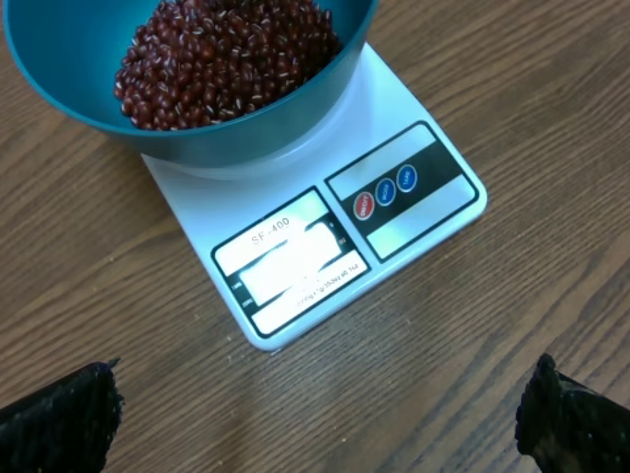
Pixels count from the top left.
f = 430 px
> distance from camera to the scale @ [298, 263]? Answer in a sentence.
It's 8.9 inches away.
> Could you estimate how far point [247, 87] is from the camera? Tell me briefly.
Around 8.4 inches.
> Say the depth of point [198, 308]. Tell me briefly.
Estimated at 9.5 inches.
